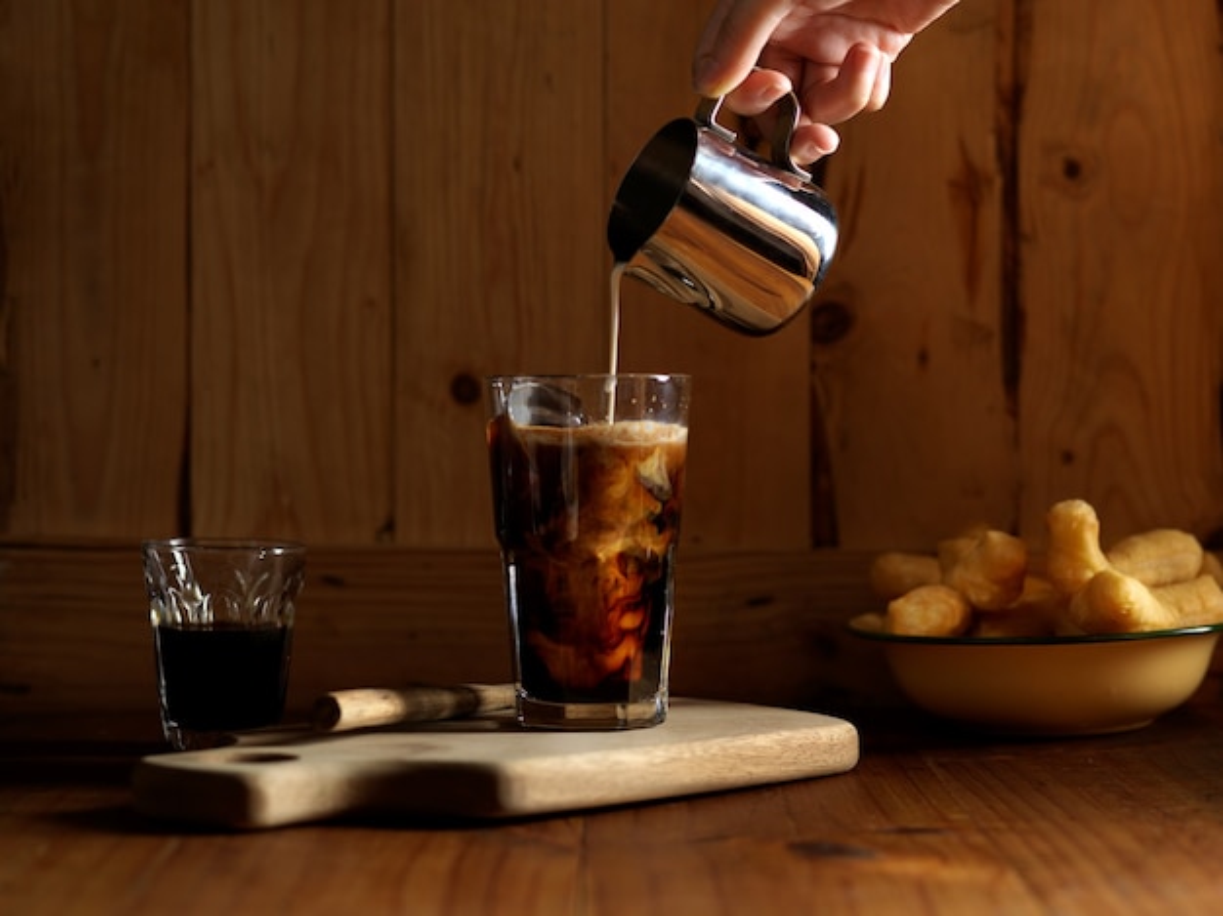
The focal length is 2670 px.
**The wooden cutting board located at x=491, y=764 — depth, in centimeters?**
Maybe 104.0 cm.

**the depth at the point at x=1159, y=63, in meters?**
Maybe 1.396 m.

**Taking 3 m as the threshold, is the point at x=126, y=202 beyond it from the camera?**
no

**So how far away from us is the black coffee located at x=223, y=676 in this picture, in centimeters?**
About 116.8 cm from the camera.

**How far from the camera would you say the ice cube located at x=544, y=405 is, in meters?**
That's 1.150 m.

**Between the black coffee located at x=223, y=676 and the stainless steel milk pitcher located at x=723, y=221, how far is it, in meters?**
Roughly 0.295 m in a straight line.

